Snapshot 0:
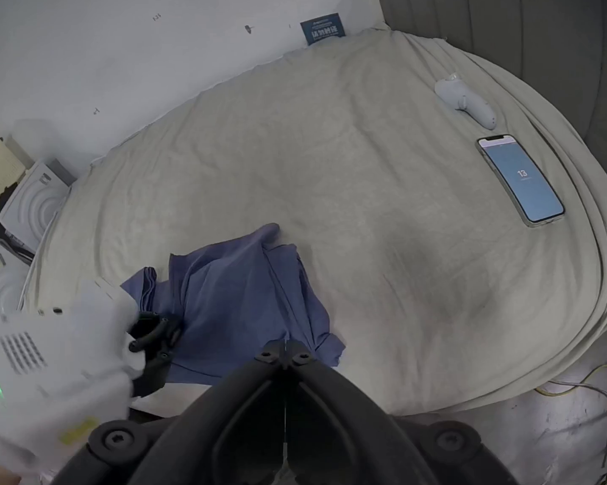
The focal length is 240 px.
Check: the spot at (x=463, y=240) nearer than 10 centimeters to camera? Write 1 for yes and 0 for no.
0

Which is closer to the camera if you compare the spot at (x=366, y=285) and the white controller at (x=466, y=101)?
The nearer one is the spot at (x=366, y=285).

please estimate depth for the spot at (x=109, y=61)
Its depth is about 70.4 centimeters.

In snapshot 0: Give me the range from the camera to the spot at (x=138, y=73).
The spot at (x=138, y=73) sits about 81.7 centimeters away.

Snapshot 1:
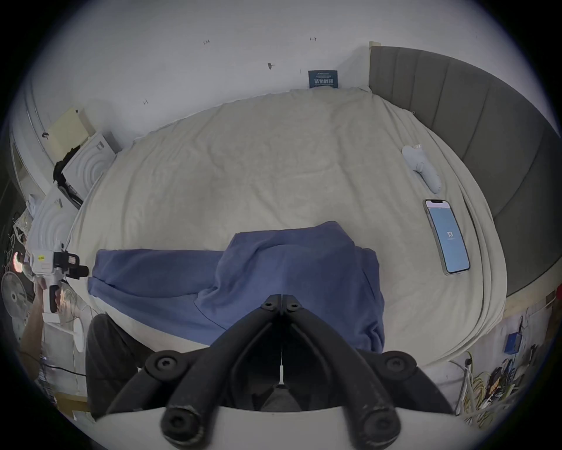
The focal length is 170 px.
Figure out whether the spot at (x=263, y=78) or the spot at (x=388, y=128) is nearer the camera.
Looks like the spot at (x=388, y=128).

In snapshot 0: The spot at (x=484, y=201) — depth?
22.2 centimeters from the camera.

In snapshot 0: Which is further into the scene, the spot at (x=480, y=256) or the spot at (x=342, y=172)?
The spot at (x=342, y=172) is farther.

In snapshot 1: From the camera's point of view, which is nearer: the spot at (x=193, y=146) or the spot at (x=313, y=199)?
The spot at (x=313, y=199) is nearer the lens.

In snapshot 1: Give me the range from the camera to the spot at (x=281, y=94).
The camera is 70.7 centimeters from the spot at (x=281, y=94).

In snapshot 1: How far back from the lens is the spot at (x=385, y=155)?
About 30.8 centimeters.

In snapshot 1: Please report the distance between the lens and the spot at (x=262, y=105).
It's about 61.7 centimeters away.

